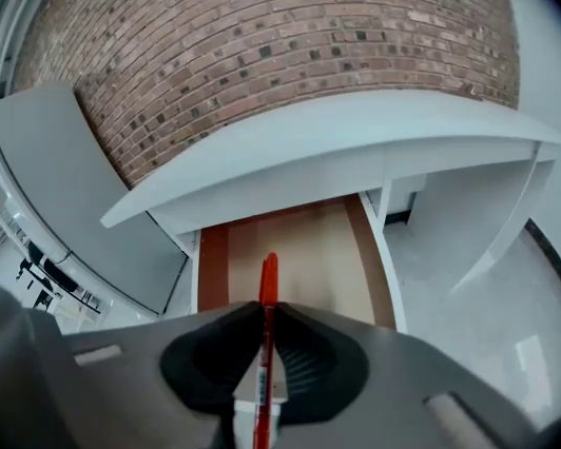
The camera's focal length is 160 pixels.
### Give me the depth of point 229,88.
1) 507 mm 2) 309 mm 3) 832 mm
1)

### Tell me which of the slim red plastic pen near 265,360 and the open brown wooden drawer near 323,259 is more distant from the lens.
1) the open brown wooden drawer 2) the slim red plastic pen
1)

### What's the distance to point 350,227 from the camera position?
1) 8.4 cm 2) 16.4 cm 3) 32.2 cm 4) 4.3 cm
3)

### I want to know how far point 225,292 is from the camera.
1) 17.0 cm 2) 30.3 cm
2)

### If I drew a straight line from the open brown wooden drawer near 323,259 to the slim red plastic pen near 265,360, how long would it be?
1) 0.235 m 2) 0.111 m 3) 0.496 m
1)

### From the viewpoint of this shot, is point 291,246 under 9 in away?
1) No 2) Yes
1)

